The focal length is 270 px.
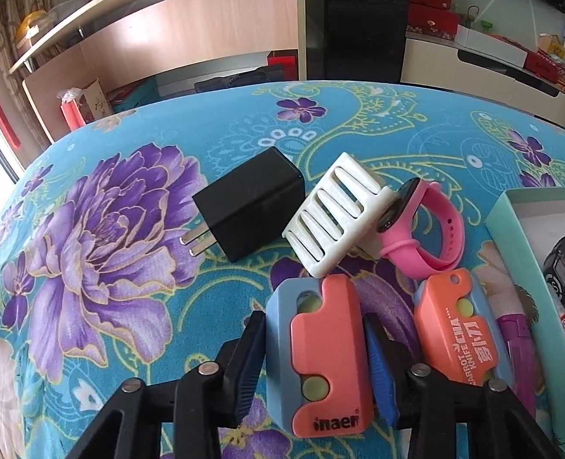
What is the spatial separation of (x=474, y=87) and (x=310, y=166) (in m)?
1.330

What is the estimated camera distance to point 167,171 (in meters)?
0.200

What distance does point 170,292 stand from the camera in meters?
0.135

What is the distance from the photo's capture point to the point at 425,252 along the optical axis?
0.108 meters

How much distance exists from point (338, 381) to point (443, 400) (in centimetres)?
4.1

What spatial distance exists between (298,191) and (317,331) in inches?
2.59

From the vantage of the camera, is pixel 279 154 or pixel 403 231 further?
pixel 279 154

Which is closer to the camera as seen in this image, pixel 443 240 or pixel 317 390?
pixel 317 390

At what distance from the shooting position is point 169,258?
5.87 inches

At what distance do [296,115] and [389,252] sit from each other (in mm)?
156

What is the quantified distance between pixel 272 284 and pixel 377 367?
0.225ft

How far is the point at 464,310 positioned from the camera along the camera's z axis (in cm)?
9.6

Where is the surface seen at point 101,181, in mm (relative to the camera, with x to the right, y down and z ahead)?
(-173, -48, 208)

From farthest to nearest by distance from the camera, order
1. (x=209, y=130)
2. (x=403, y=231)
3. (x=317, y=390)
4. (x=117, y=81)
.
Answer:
(x=117, y=81)
(x=209, y=130)
(x=403, y=231)
(x=317, y=390)

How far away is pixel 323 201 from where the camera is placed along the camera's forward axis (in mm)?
114

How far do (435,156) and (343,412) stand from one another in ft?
0.610

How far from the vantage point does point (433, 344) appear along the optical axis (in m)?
0.093

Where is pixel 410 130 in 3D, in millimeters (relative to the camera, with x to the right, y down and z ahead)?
(105, -86, 197)

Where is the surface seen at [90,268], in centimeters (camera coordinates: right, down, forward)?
(-13.4, 2.4, 14.9)

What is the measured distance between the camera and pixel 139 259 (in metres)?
0.151

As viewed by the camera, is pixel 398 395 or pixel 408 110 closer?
pixel 398 395

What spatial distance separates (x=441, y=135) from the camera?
0.192 m

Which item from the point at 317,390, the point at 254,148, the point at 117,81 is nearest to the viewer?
the point at 317,390
